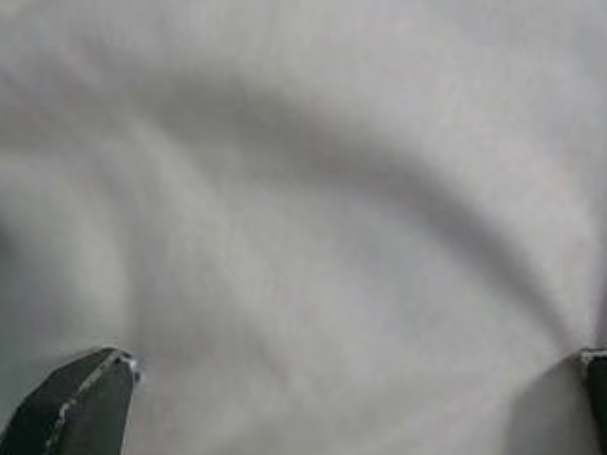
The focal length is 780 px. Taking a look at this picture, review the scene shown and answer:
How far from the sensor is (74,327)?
0.128 meters

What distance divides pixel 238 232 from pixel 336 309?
18 mm

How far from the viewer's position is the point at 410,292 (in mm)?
111

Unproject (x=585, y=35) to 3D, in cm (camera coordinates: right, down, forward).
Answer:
(4.0, -2.7, 11.0)

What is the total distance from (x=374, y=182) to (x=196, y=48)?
1.25 inches

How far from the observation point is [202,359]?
113mm

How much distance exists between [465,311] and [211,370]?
1.47 inches

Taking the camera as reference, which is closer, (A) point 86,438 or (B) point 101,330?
(A) point 86,438

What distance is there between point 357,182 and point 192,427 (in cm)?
4.2

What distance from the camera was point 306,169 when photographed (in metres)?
0.113

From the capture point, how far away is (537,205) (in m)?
0.109

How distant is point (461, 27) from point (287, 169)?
0.032 meters

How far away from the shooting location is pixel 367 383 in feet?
0.367

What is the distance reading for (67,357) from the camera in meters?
0.126

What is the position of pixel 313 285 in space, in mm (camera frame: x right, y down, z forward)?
(1, 8, 112)

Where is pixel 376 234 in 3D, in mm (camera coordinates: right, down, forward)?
(11, 1, 112)

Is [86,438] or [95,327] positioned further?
[95,327]

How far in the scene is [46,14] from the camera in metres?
0.115

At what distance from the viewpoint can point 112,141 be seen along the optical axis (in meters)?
0.114
